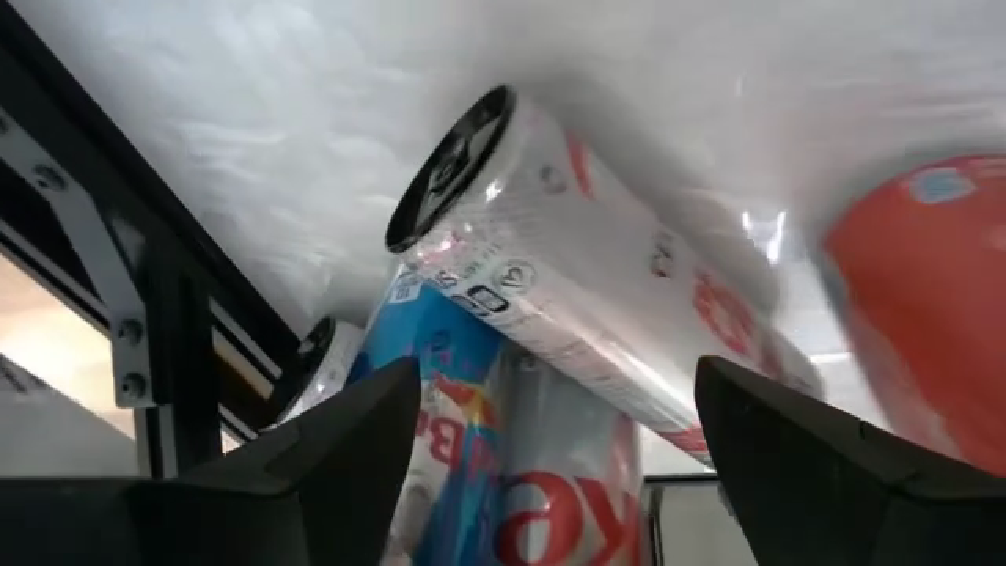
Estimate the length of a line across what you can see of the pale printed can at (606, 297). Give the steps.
Physical size: about 5.4 cm
Edge pixels: (553, 364), (665, 226)
Size in the image = sqrt((665 - 553)^2 + (364 - 226)^2) = 178 px
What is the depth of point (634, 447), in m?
0.19
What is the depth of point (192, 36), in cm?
15.0
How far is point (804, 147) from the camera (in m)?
0.15
